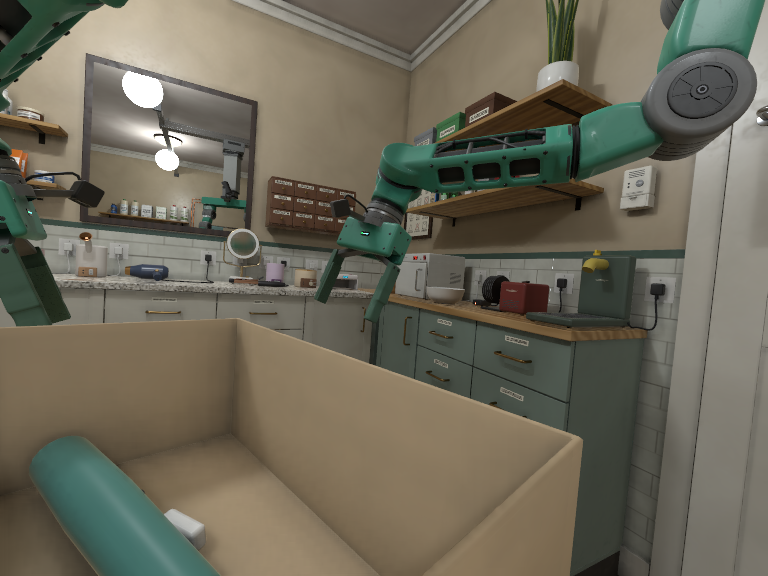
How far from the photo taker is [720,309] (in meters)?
1.004

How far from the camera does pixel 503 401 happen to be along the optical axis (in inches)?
48.47

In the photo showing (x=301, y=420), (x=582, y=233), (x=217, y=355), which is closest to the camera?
(x=301, y=420)

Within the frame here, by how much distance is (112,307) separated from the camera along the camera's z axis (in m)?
1.520

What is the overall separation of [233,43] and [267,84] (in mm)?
274

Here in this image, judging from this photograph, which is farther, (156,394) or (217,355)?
(217,355)

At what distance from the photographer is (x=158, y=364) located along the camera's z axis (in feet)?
0.819

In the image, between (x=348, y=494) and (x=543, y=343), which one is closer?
(x=348, y=494)

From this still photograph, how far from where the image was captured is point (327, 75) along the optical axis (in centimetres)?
238.3

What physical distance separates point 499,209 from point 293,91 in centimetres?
156.7

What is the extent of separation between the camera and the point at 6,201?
322 millimetres

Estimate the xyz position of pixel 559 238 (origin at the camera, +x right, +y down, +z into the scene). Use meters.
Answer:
(0.762, -0.215, 1.508)

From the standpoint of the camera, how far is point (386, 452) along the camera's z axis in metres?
0.164

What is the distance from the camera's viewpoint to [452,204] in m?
1.762

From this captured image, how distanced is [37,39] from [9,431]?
0.865 feet

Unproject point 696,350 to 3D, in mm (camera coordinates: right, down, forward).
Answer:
(955, 191, 1060)

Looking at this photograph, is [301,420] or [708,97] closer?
[301,420]

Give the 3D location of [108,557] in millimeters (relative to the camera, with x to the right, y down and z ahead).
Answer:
(-111, 109, 140)

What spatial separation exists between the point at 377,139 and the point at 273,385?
262.7 cm

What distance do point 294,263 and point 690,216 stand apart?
6.656 ft

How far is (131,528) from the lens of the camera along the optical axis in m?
0.147

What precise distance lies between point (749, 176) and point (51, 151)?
9.326ft

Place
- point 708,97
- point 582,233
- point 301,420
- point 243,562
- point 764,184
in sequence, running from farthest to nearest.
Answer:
point 582,233 > point 764,184 > point 708,97 > point 301,420 > point 243,562
